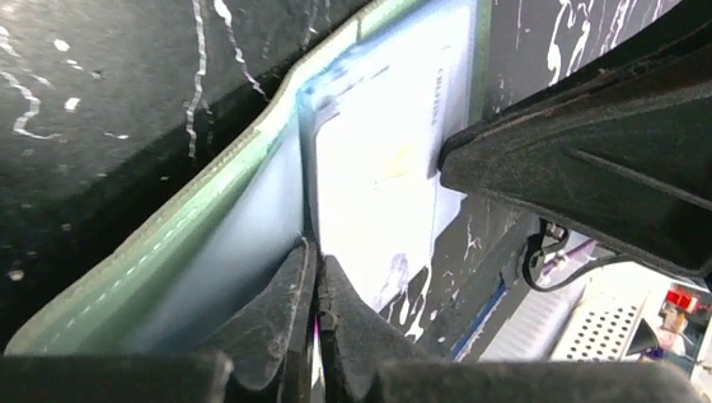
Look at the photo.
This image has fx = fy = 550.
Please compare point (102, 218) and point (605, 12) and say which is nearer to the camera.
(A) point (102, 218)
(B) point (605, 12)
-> A
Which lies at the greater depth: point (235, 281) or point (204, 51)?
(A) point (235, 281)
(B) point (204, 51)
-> A
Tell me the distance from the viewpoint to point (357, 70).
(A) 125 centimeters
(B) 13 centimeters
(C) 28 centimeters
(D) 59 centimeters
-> B
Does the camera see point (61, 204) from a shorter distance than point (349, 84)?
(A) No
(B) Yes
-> B
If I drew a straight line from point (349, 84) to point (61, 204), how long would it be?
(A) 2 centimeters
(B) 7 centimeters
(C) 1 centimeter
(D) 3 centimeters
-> B
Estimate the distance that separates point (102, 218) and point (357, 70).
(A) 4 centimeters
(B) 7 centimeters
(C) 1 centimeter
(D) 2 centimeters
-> B
